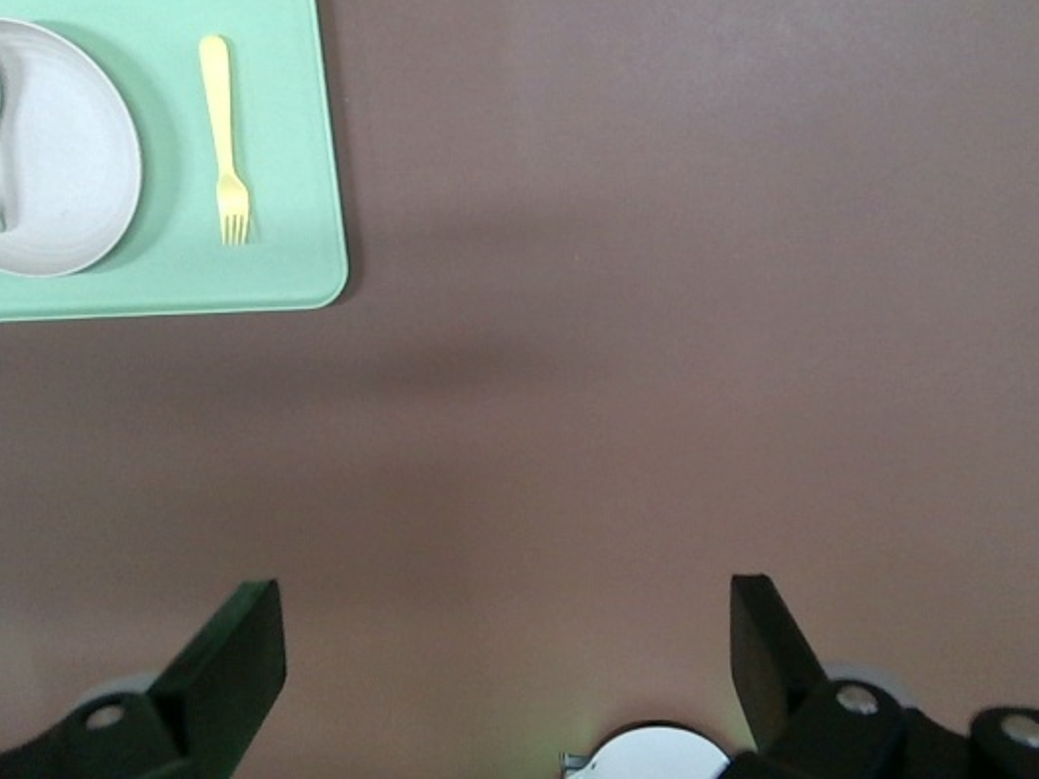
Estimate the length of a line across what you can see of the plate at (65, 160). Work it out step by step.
True size ~ 19.9 cm
Opposite edges: (32, 24), (32, 276)
Apparent size = 276 - 24 = 252 px
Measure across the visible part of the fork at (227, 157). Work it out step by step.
True size ~ 15.8 cm
Opposite edges: (213, 35), (238, 242)
Apparent size = sqrt((238 - 213)**2 + (242 - 35)**2) = 209 px
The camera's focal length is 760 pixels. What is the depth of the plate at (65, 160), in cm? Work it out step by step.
Depth = focal length * true size / apparent size = 760 * 19.9 / 252 = 60.0 cm
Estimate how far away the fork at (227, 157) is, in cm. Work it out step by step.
Depth = focal length * true size / apparent size = 760 * 15.8 / 209 = 57.5 cm
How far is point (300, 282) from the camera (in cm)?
61.5
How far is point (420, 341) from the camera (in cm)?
62.1
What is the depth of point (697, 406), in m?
0.617
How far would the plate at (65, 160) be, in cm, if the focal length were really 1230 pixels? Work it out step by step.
Depth = focal length * true size / apparent size = 1230 * 19.9 / 252 = 97.1 cm
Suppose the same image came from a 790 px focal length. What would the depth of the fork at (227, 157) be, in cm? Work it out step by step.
Depth = focal length * true size / apparent size = 790 * 15.8 / 209 = 59.7 cm
